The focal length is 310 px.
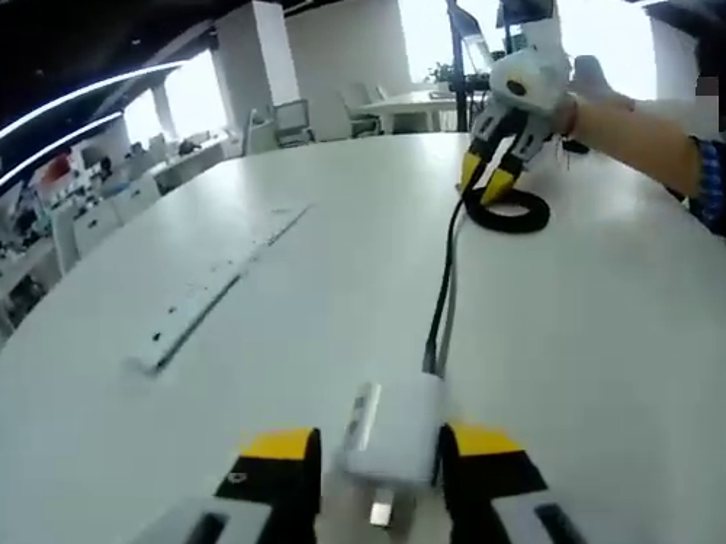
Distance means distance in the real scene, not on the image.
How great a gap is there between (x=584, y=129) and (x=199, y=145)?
3127 millimetres

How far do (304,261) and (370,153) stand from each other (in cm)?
40.7

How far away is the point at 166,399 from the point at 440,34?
469.1 cm

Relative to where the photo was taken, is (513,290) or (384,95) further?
(384,95)

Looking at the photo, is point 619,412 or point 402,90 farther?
point 402,90

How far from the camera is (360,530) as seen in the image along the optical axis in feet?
0.307

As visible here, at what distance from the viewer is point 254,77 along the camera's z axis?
3.450 meters

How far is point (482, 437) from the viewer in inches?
3.41

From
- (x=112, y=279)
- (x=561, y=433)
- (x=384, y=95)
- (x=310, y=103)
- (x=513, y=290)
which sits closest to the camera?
(x=561, y=433)

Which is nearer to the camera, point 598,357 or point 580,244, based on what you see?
point 598,357

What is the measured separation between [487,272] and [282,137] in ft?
12.006

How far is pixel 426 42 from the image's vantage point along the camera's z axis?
3.331m

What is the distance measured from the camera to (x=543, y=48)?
202 mm

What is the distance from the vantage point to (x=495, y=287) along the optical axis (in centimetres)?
20.2

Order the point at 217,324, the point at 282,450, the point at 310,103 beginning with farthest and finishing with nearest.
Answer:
the point at 310,103 → the point at 217,324 → the point at 282,450

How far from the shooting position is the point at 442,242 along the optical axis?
26.4 cm

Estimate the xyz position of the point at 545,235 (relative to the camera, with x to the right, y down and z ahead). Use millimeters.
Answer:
(168, -35, 247)

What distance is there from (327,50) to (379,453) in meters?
5.049

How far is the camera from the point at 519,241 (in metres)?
0.245

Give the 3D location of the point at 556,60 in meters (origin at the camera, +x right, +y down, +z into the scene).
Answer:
(0.184, -0.210, 0.198)

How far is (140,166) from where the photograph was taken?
248.0 centimetres

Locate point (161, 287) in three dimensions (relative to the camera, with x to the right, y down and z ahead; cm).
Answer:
(-23.0, 1.5, 29.5)

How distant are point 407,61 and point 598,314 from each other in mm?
4589
